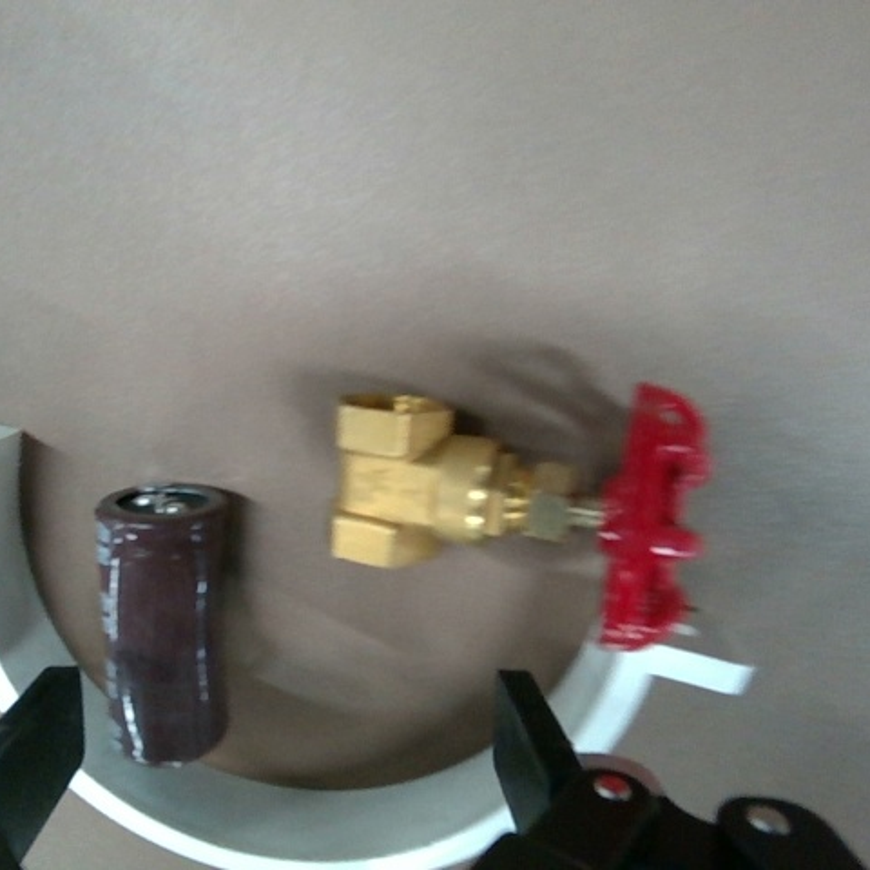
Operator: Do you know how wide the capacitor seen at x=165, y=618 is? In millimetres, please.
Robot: Looks like 26 millimetres.
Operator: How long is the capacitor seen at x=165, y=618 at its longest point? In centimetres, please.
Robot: It's about 6.5 centimetres long.
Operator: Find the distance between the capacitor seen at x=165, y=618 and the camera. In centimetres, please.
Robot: I'd estimate 15.7 centimetres.
